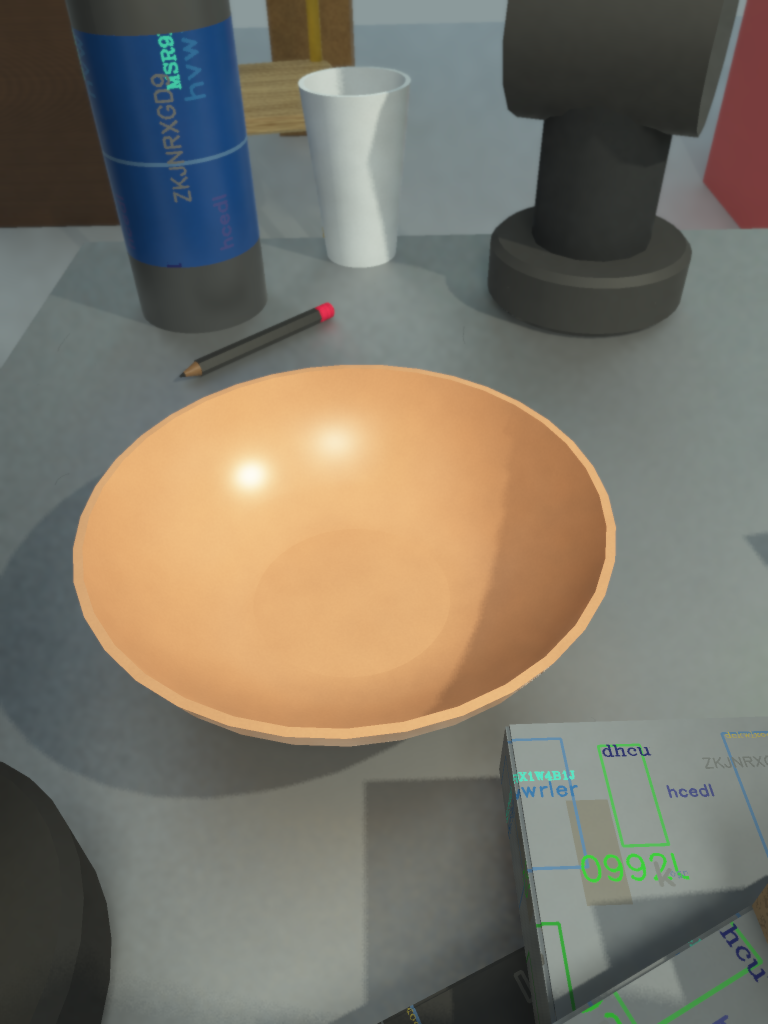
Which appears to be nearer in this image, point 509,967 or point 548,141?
point 509,967

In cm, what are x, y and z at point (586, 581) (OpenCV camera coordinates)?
(6.5, 2.2, 25.6)

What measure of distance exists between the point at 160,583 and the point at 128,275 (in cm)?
30.3

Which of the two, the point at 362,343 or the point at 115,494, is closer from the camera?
the point at 115,494

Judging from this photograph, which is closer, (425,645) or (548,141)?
(425,645)

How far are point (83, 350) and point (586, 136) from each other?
0.291 m

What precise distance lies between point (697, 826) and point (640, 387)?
26.6 centimetres

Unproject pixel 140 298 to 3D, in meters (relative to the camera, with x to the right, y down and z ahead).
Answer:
(-0.142, -0.124, 0.463)

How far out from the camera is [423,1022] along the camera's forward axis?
0.588 ft

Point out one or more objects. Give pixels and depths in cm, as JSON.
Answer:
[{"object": "bowl", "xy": [344, 554], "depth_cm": 31.8}, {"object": "pencil", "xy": [259, 341], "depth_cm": 43.7}]

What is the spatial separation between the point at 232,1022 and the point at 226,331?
13.85 inches

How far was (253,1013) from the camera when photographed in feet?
0.665

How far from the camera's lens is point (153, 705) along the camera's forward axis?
27.2 centimetres

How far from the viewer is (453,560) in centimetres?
31.3

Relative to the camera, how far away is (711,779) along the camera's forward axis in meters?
0.197

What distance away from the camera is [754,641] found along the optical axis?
0.287 metres

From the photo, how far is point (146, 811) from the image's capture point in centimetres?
24.4

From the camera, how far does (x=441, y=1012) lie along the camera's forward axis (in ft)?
0.593
